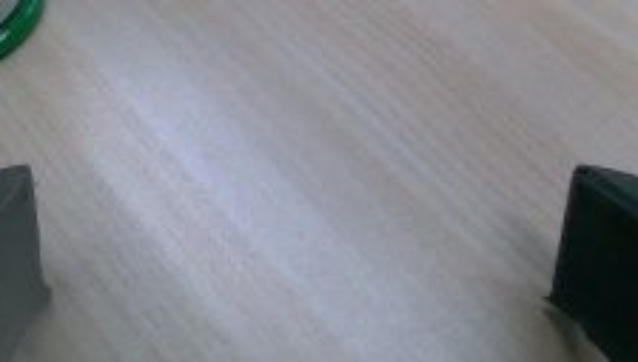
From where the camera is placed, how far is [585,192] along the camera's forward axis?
3.32 inches

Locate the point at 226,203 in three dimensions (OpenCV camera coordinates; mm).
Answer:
(-16, 4, 108)

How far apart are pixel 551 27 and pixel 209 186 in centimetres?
7.8

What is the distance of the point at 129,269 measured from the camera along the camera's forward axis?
0.332ft

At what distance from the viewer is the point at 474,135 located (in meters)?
0.119

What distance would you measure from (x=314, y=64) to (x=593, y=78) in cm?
5.5

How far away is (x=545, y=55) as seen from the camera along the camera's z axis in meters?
0.129

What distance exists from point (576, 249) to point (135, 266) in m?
0.066

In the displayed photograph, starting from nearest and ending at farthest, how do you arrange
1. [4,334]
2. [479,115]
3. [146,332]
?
1. [4,334]
2. [146,332]
3. [479,115]

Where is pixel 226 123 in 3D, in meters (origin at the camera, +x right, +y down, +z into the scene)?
(-0.018, -0.011, 0.115)

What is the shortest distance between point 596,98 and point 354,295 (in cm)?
6.3

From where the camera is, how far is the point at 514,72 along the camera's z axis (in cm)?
12.7

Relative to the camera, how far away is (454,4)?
0.133 m

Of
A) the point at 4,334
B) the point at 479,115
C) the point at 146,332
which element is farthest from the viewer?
the point at 479,115

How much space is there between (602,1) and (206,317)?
0.105 metres

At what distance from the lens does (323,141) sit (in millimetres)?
116

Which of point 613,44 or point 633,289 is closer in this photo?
point 633,289

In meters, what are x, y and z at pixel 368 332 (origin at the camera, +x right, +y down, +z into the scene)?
(0.008, 0.024, 0.101)

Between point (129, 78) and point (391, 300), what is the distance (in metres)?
0.064

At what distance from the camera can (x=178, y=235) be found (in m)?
0.105

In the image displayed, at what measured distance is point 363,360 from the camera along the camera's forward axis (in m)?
0.099

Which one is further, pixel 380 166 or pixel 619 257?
pixel 380 166

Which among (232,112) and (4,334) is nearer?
(4,334)
